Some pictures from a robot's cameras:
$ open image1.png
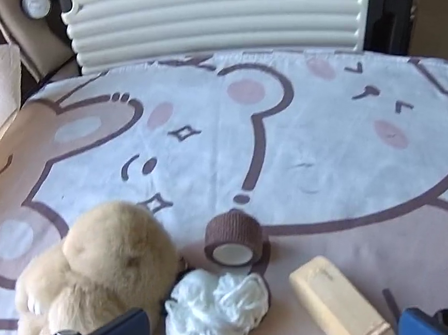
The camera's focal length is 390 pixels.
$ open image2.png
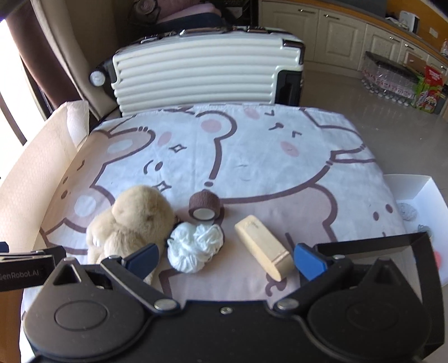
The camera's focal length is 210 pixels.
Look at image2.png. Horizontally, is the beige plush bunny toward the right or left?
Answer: left
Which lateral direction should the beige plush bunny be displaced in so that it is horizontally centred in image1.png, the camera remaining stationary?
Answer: right
